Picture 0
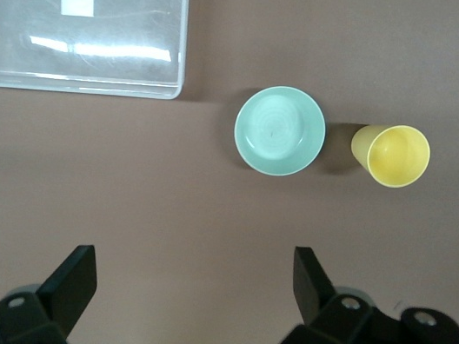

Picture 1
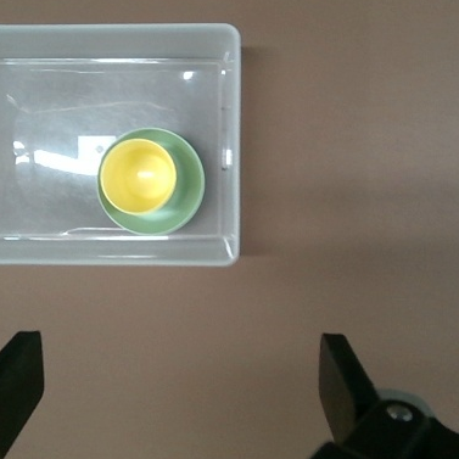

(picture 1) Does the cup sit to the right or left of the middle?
left
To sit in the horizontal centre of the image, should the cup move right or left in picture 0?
left
